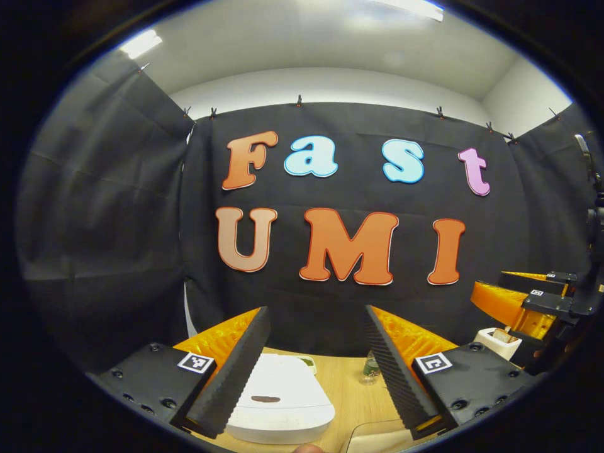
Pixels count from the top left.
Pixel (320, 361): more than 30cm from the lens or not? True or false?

True

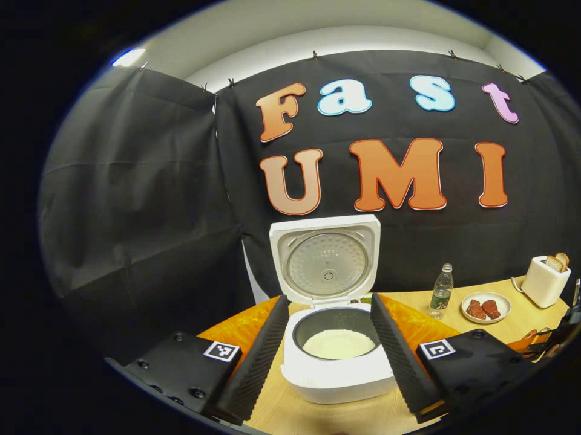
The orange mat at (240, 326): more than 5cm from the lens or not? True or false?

True

